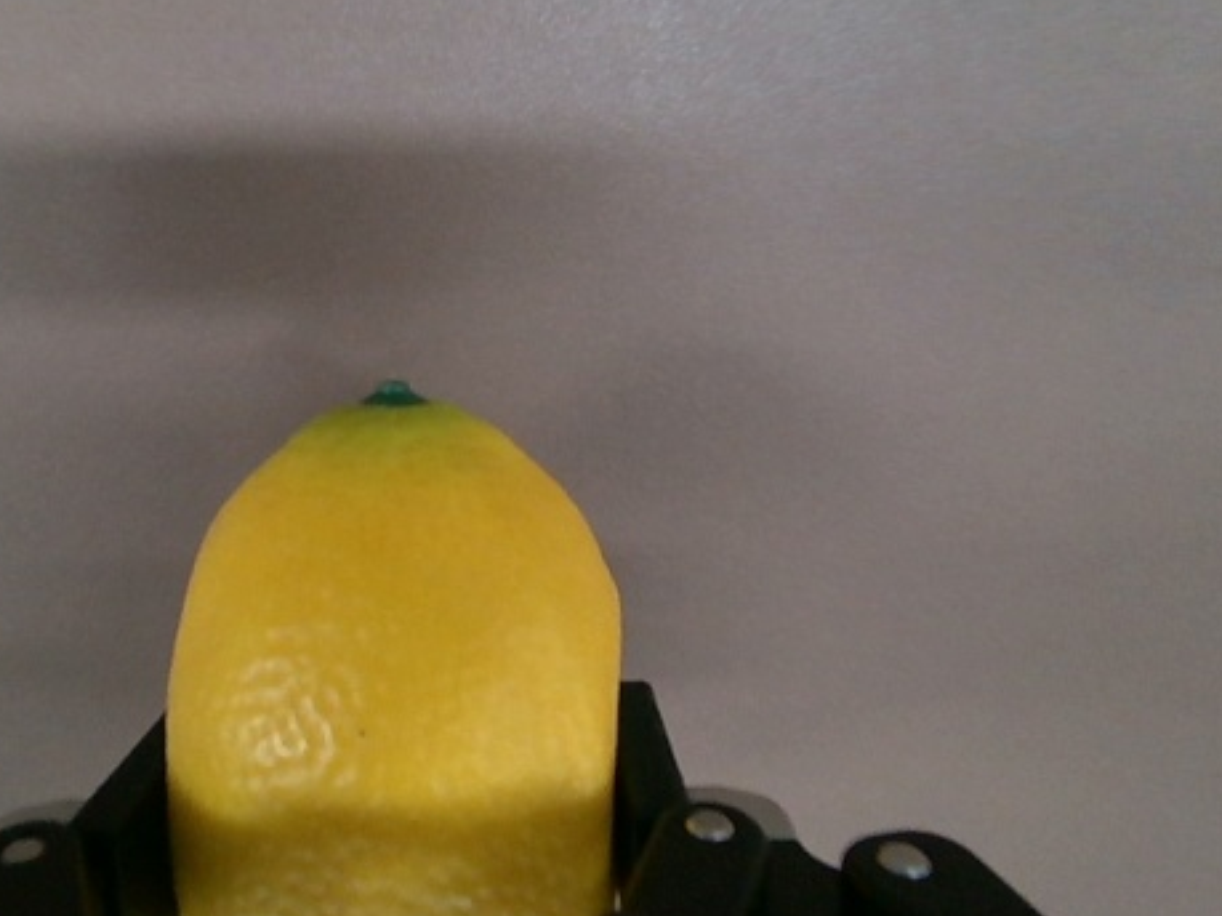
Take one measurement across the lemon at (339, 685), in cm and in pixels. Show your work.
Physical size: about 5.5 cm
Endpoints: (169, 685), (616, 685)
Size in the image = 616 - 169 = 447 px
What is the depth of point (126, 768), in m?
0.13
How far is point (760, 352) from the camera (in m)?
0.20
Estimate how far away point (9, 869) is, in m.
0.11
